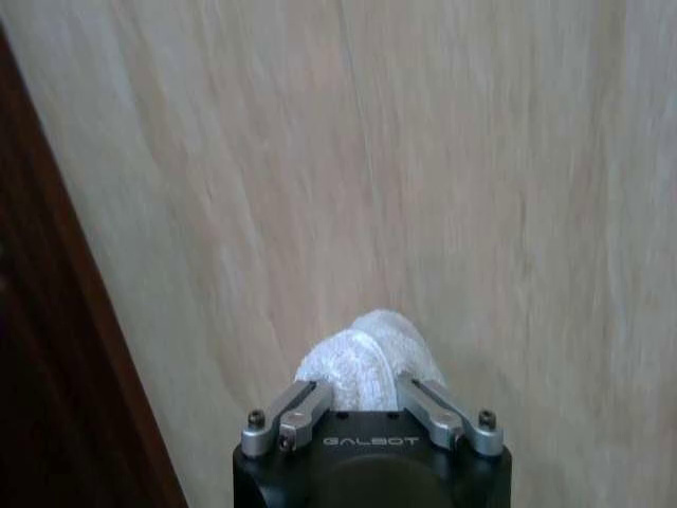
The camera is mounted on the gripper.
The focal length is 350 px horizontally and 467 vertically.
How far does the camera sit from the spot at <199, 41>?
24.4 centimetres
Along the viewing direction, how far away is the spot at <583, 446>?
31.5 centimetres
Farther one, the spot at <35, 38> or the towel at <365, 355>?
the spot at <35, 38>
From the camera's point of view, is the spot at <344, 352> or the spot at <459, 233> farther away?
the spot at <459, 233>
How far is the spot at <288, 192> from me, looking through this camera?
26.8 centimetres
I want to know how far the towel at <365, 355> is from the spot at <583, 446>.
27.1 centimetres
